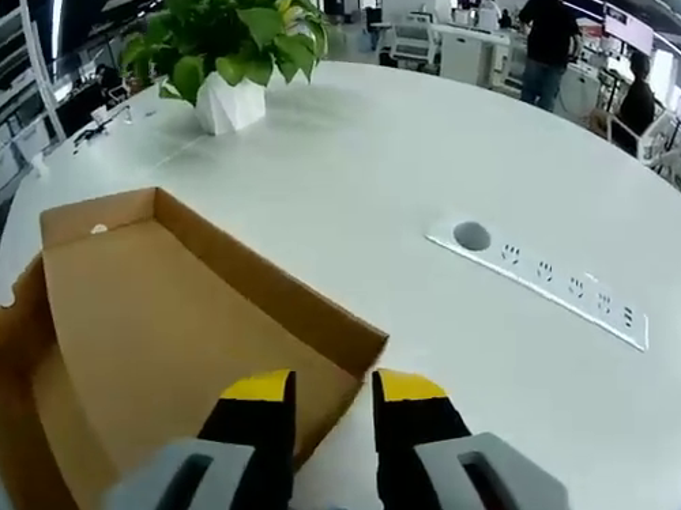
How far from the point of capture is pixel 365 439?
0.528 ft

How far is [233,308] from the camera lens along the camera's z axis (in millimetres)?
211

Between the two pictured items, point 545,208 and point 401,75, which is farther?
point 401,75

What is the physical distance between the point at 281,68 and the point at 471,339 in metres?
0.47

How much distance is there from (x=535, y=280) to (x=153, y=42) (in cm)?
58.7

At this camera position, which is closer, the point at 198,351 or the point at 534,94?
the point at 198,351

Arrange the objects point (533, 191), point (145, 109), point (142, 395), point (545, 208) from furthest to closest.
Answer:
1. point (145, 109)
2. point (533, 191)
3. point (545, 208)
4. point (142, 395)

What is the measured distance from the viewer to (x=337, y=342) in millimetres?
179

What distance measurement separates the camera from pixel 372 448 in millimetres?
157

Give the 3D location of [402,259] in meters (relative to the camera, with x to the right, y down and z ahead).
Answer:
(0.057, 0.004, 0.259)

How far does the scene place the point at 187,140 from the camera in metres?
0.48

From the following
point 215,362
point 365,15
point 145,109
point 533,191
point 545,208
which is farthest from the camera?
point 365,15

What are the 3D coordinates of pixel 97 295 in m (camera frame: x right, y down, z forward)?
(-0.204, 0.037, 0.175)

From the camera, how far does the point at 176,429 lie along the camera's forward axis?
11.7cm

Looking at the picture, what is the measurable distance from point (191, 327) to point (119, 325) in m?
0.06

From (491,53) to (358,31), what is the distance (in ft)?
10.06

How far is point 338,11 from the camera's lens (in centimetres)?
409.9

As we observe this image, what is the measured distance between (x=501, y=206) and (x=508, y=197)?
25 millimetres

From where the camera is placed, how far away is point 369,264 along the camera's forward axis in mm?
256

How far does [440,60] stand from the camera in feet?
7.20

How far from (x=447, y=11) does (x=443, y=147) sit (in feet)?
17.49

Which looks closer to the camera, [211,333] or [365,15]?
[211,333]

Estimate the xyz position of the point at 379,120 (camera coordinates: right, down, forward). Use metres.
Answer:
(0.069, -0.234, 0.458)
